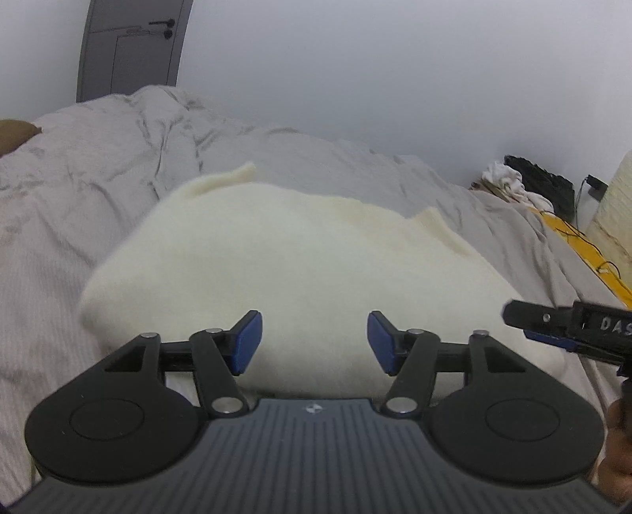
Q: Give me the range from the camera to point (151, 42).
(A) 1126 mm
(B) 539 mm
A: A
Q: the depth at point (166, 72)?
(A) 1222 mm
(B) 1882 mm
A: A
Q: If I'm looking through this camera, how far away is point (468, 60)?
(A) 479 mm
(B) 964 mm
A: B
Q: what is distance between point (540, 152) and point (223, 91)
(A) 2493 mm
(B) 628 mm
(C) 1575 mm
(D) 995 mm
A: C
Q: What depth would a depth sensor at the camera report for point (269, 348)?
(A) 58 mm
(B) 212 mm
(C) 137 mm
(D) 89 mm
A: B
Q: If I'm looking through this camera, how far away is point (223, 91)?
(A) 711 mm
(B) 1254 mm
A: B
